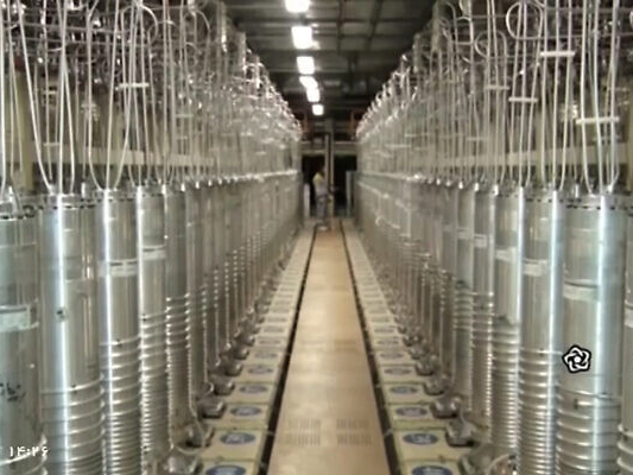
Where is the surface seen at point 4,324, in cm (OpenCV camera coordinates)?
(-79, 22, 219)

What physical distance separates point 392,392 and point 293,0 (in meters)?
3.46

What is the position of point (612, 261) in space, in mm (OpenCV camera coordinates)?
(916, 75, 2667)

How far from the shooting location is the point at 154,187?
398cm

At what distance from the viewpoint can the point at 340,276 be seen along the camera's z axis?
12.6 metres

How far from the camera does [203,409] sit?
17.0 ft

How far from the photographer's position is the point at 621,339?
2677 mm

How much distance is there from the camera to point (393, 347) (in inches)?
279

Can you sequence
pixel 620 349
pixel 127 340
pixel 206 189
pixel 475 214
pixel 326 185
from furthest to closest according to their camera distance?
pixel 326 185 > pixel 206 189 > pixel 475 214 > pixel 127 340 > pixel 620 349

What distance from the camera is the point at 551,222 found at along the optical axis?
306 centimetres

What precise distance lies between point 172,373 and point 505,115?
2.13 m

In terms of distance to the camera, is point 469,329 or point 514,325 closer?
point 514,325

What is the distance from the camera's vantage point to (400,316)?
8.16m

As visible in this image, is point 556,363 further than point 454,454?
No

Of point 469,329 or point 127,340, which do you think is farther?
point 469,329

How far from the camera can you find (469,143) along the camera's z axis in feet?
17.2

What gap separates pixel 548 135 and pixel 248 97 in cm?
455

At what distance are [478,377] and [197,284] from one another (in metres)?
1.66

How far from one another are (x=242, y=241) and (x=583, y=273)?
4714 mm

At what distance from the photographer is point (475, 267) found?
440cm

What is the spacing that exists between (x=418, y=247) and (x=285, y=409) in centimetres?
187

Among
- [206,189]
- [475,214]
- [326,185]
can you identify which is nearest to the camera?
[475,214]

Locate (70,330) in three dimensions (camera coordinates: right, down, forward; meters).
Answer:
(-0.78, 0.29, 2.74)
